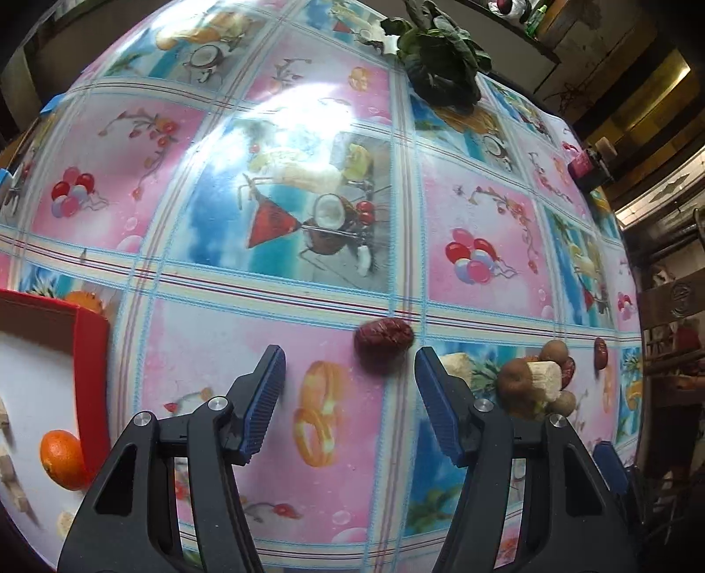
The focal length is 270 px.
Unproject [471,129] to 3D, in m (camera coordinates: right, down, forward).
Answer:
(0.132, -0.170, 0.234)

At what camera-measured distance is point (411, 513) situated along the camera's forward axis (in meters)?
0.114

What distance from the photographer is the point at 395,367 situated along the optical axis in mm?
139

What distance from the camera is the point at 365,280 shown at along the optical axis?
150mm

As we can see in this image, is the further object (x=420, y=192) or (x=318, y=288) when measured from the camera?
(x=420, y=192)

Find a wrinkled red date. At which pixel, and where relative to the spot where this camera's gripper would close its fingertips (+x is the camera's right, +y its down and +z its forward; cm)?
(384, 340), offset (1.7, -0.9, -0.3)

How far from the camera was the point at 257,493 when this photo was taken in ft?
0.335

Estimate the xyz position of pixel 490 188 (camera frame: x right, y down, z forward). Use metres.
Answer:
(0.124, -0.087, 0.205)

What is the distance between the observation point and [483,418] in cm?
6.8

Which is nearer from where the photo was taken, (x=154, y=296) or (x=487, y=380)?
(x=154, y=296)

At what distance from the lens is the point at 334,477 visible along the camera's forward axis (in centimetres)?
11.4

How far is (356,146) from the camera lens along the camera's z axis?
18.1 cm

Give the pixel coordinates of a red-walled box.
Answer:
[89,353]

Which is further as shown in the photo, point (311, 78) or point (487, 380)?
point (311, 78)

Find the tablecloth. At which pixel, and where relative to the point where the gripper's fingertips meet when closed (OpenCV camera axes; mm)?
(246, 336), offset (-51, -11, -4)

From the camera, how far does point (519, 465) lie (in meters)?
0.136

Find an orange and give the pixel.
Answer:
(61, 459)

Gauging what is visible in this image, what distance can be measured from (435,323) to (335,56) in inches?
11.20

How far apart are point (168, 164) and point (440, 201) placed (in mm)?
198

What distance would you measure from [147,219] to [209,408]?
0.129m

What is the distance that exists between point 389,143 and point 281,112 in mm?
90
